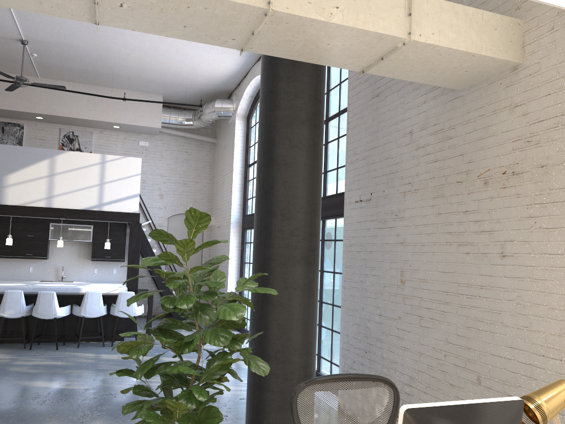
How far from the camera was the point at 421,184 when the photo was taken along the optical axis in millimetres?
4191

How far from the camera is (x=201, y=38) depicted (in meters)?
3.04

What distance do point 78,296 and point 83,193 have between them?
2.10 metres

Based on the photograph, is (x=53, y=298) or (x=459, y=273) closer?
(x=459, y=273)

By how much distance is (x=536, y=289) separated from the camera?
9.87ft

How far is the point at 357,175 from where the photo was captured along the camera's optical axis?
208 inches

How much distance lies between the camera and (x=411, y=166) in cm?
434

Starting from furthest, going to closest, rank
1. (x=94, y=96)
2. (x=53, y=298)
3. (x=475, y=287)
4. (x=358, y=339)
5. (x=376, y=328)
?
(x=94, y=96), (x=53, y=298), (x=358, y=339), (x=376, y=328), (x=475, y=287)

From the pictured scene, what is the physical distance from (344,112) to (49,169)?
5.92m

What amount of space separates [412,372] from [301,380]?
111 cm

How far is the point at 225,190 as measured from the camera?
449 inches

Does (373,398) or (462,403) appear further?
(373,398)

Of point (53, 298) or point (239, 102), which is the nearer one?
point (53, 298)

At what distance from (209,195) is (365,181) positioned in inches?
327

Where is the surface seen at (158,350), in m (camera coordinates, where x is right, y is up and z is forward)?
(-2.09, -2.20, 8.25)

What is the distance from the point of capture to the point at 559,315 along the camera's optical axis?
9.32 ft

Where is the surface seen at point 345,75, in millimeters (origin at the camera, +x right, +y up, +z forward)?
(830, 1902, 6481)

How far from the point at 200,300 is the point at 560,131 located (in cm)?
1083

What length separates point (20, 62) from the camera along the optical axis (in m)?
10.1

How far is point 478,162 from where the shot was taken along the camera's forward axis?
11.7ft

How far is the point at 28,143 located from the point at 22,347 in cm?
554

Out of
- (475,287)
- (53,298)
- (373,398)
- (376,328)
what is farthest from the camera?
(53,298)

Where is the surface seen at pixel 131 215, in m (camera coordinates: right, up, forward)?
(-2.98, 0.08, 9.62)
